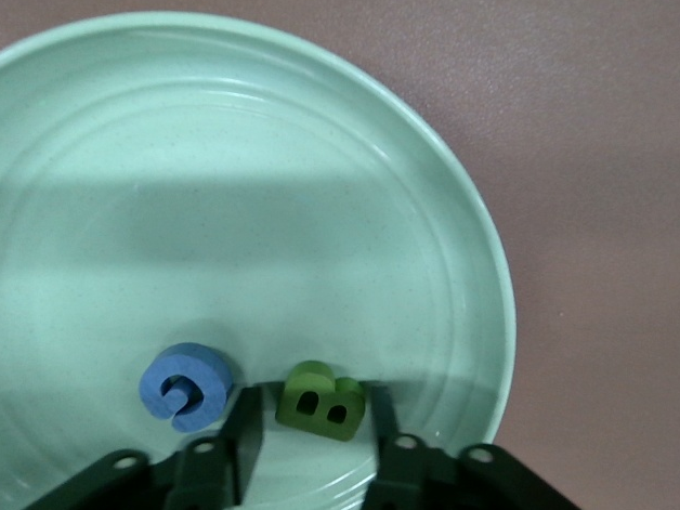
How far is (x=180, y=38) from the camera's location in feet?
0.357

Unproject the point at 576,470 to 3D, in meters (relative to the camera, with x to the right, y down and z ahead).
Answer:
(0.097, 0.088, 0.169)

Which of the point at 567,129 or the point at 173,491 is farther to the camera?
the point at 567,129

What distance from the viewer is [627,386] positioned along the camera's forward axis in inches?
6.27

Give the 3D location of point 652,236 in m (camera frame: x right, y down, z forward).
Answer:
(0.110, -0.006, 0.145)

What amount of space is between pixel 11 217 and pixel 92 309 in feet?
0.129

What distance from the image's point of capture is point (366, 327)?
0.148 metres

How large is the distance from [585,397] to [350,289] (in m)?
0.103

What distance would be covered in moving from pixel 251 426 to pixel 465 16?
14.8 cm

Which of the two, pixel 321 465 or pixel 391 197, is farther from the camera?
pixel 321 465

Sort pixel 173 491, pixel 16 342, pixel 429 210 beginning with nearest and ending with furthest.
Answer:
pixel 173 491
pixel 429 210
pixel 16 342

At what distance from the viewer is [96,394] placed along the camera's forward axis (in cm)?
15.6

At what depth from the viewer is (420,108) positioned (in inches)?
5.33

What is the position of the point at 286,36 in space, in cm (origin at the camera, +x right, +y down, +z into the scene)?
(-1.3, -5.5, 10.4)

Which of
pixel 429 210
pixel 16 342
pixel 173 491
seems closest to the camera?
pixel 173 491

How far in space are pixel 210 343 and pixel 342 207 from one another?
0.069 metres

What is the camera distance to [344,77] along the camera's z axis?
0.108 m

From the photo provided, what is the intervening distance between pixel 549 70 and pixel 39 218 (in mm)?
174

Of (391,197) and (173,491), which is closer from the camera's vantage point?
(173,491)

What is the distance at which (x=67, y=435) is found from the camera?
0.158 metres

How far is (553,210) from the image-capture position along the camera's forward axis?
143mm

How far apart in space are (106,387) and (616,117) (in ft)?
0.664

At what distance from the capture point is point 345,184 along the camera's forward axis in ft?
0.444
